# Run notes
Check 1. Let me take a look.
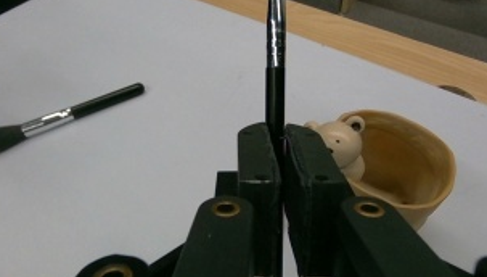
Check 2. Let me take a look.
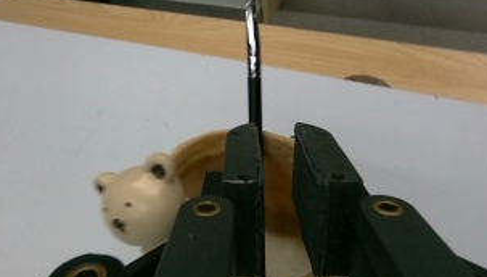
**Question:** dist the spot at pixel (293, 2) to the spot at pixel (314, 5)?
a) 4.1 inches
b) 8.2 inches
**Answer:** a) 4.1 inches

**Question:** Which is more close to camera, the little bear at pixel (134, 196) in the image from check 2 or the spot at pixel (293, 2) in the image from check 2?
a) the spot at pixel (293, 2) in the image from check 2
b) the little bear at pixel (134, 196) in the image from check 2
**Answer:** b) the little bear at pixel (134, 196) in the image from check 2

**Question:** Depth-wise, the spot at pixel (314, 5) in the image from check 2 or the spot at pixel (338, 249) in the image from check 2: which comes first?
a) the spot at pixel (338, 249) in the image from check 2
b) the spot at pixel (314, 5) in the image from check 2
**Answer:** a) the spot at pixel (338, 249) in the image from check 2

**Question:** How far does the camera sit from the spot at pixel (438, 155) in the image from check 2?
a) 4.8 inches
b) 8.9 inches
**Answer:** b) 8.9 inches

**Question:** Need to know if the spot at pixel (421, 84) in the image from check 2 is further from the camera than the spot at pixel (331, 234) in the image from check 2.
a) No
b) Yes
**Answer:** b) Yes

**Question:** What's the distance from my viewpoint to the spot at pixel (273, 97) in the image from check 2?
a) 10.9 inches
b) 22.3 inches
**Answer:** a) 10.9 inches

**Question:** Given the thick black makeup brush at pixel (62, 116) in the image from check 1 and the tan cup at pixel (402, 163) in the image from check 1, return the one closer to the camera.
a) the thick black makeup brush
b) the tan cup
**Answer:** b) the tan cup

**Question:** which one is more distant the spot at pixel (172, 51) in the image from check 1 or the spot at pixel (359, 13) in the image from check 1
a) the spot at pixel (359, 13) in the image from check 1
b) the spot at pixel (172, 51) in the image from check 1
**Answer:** a) the spot at pixel (359, 13) in the image from check 1

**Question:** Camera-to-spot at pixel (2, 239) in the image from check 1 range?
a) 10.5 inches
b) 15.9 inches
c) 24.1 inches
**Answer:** a) 10.5 inches

